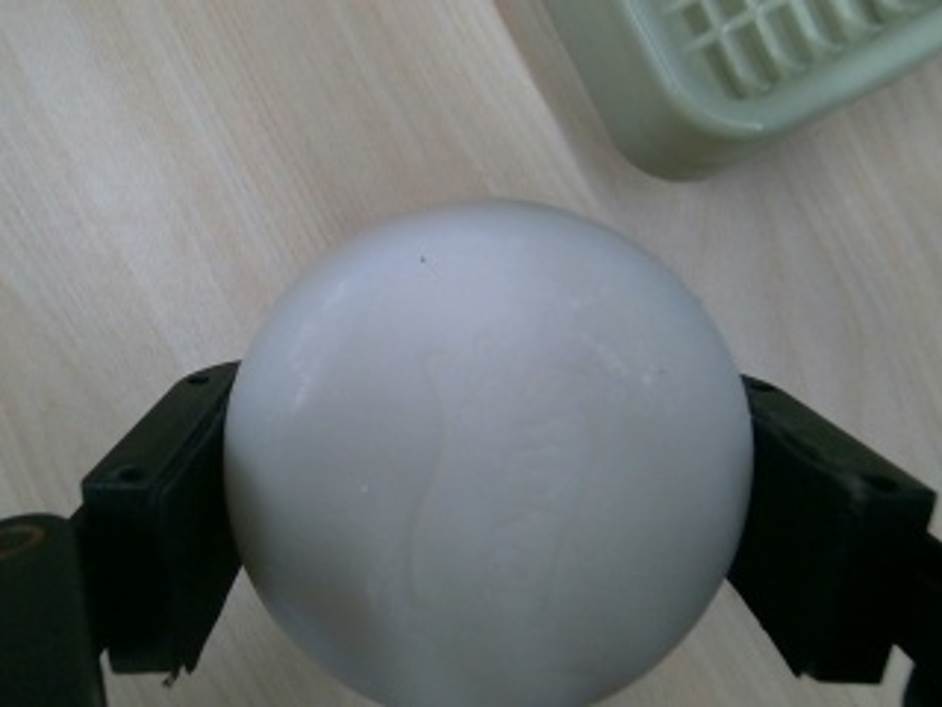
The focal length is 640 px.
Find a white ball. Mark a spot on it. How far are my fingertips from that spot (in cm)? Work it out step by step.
Where the fingertips would meet: pixel (455, 390), depth ≈ 11.2 cm
White ball: pixel (490, 440), depth ≈ 6.8 cm
Forward = object depth − fingertip depth = 6.8 − 11.2 = -4.4 cm
Right of the fingertips ≈ 0.0 cm
Down from the fingertips ≈ 0.3 cm
Total distance = √(forward² + right² + down²) = √((-4.4)² + 0.0² + 0.3²) = 4.4 cm
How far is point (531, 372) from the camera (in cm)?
6.8
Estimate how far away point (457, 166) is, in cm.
16.4
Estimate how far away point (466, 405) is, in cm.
6.8
